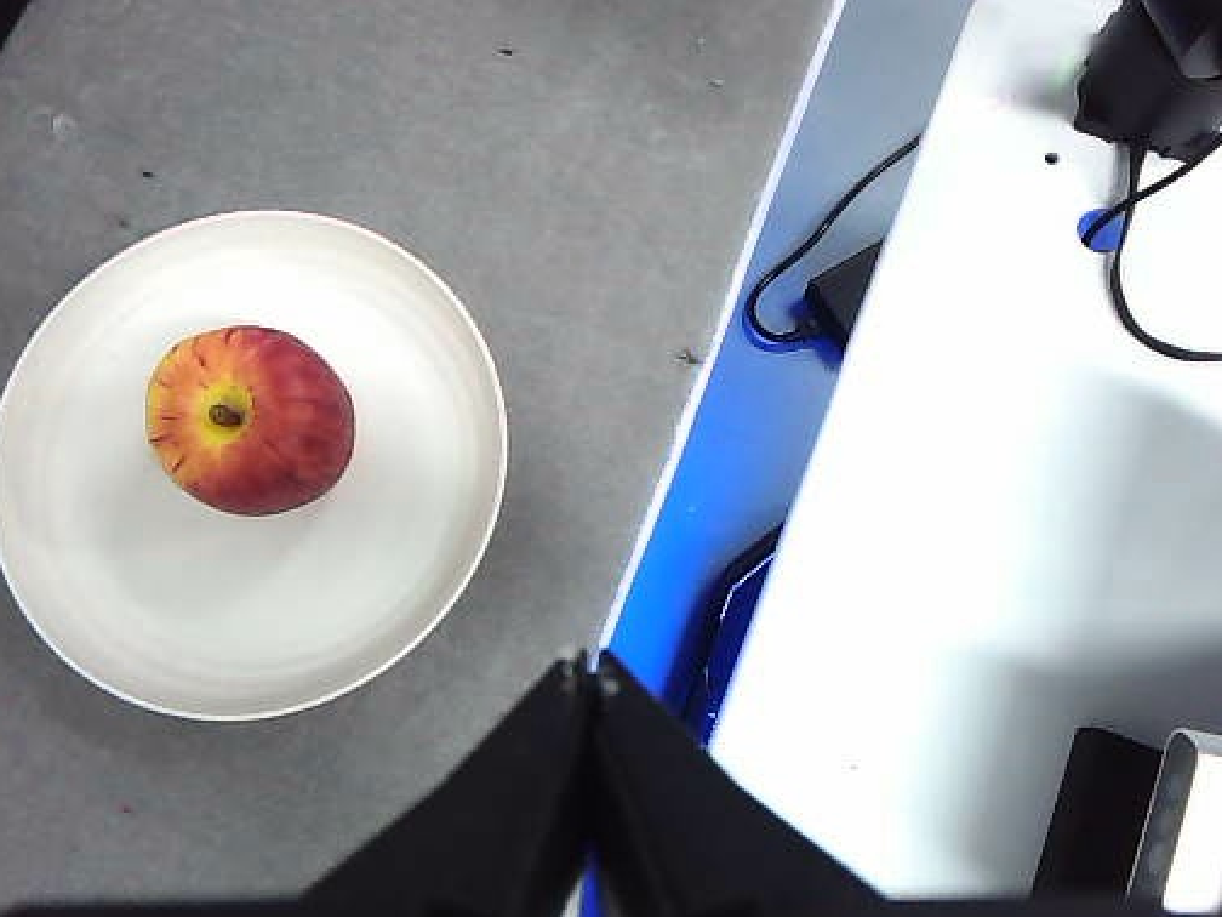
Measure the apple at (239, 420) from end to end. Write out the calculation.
True size ~ 7.2 cm
Edges: (146, 420), (352, 420)
Apparent size = 352 - 146 = 206 px
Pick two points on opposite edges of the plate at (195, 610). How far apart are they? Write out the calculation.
True size ~ 19.9 cm
Edges: (246, 214), (246, 719)
Apparent size = 719 - 214 = 505 px
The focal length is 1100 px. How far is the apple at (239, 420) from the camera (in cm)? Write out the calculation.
Distance = focal length * true size / apparent size = 1100 * 7.2 / 206 = 38.4 cm
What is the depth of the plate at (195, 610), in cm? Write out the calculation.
Distance = focal length * true size / apparent size = 1100 * 19.9 / 505 = 43.3 cm
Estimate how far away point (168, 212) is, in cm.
47.4
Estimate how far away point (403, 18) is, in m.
0.492
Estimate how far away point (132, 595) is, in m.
0.428
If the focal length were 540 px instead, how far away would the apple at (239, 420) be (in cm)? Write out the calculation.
Distance = focal length * true size / apparent size = 540 * 7.2 / 206 = 18.9 cm
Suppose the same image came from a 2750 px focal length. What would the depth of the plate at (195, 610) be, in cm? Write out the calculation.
Distance = focal length * true size / apparent size = 2750 * 19.9 / 505 = 108.4 cm
